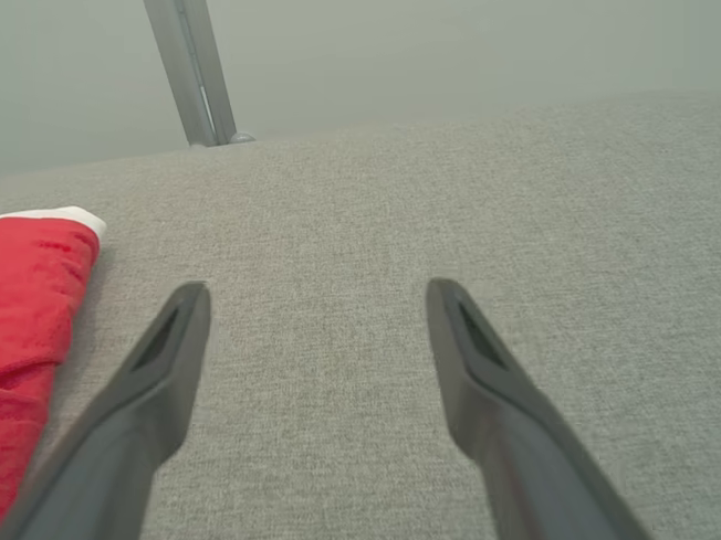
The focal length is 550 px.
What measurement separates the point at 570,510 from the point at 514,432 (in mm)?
12

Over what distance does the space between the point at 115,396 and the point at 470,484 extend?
5.57 inches

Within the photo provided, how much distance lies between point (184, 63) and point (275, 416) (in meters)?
0.611

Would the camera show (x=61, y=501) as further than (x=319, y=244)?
No

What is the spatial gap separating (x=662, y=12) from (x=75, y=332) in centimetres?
76.0

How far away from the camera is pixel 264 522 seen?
180 mm

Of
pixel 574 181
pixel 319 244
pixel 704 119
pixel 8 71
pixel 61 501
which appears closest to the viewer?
pixel 61 501

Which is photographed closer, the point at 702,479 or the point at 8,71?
the point at 702,479

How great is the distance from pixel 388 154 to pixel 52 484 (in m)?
0.340

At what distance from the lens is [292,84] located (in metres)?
0.722

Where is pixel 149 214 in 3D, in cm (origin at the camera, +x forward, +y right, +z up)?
(33.5, -13.4, 3.5)

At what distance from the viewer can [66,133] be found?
0.726m

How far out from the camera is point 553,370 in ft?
0.726

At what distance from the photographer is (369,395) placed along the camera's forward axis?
21.5 centimetres

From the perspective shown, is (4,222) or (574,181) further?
(574,181)

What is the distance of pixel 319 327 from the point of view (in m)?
0.244

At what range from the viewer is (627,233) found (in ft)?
0.935

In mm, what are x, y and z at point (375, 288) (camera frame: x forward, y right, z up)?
(261, 7, -9)

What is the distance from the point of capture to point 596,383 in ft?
0.708

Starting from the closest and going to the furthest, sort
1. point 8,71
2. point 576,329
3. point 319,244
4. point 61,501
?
1. point 61,501
2. point 576,329
3. point 319,244
4. point 8,71

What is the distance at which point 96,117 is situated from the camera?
0.718 meters

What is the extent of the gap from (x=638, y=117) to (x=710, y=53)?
1.459ft

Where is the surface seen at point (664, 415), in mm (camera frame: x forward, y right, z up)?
(204, 106, -51)
